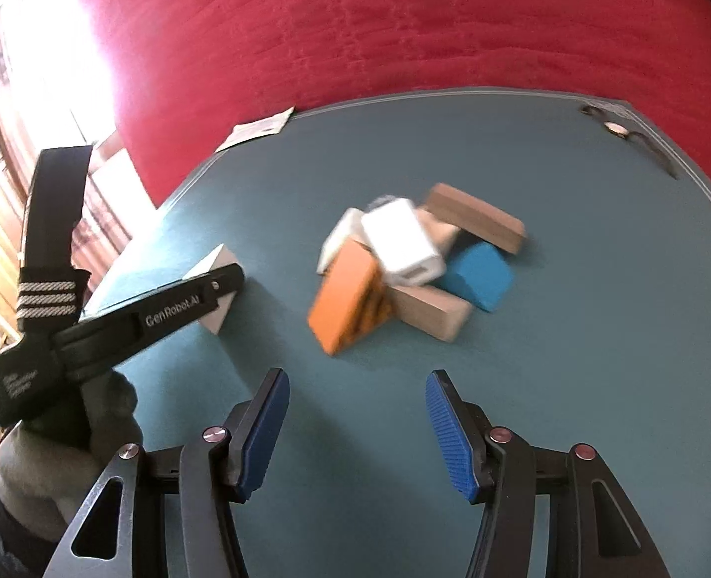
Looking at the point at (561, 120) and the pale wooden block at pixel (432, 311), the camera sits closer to the pale wooden block at pixel (432, 311).
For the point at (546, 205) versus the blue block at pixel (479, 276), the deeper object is the point at (546, 205).
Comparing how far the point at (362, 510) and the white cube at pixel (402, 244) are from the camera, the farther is the white cube at pixel (402, 244).
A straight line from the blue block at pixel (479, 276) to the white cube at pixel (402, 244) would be 4.5 centimetres long.
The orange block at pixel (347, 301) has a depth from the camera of 15.4 centimetres.
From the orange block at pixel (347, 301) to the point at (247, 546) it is 13.8 centimetres.
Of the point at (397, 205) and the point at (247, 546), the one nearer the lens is the point at (247, 546).
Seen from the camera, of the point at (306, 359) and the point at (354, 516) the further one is the point at (306, 359).
